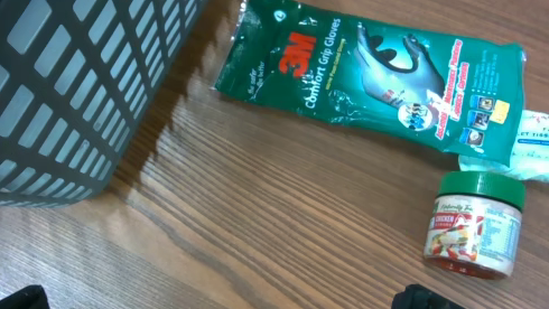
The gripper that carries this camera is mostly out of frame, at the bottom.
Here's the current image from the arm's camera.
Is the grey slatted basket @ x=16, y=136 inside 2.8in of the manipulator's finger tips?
No
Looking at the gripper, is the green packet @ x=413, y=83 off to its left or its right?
Right
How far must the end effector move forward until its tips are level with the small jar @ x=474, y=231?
Approx. 18.3cm
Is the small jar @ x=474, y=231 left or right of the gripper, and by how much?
20.9cm right
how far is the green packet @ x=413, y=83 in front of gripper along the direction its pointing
Approx. 30.4cm
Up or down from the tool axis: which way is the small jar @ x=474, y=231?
Down
